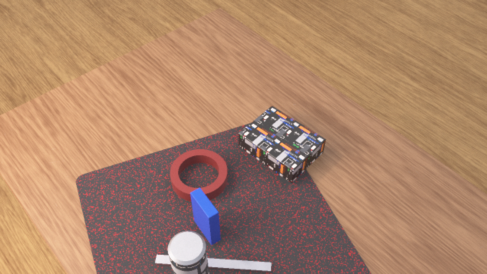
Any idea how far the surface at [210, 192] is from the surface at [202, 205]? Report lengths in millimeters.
97 mm
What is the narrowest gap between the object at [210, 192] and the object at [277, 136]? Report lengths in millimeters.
55 mm
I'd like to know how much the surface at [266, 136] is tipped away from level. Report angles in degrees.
0°
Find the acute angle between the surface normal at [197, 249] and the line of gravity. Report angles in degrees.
1°
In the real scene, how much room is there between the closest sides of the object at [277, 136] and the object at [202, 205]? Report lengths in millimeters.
161 mm
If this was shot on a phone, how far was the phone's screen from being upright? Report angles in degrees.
49°
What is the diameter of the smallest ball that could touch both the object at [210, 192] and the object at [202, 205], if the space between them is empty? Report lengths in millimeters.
30 mm
